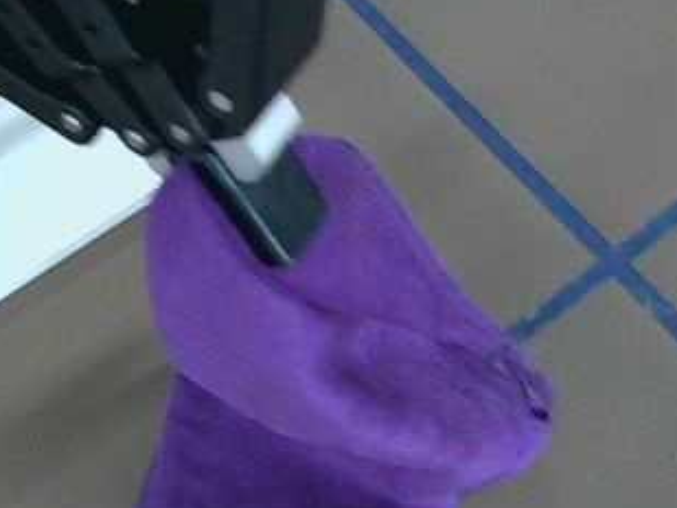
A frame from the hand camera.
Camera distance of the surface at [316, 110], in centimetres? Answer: 50.2
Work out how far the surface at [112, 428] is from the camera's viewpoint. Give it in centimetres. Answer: 44.1
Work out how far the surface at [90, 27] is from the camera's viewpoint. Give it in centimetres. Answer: 19.7
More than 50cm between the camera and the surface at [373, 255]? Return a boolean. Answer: False
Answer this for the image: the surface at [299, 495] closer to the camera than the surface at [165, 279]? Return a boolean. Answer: False
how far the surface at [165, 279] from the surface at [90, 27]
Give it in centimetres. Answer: 6.9
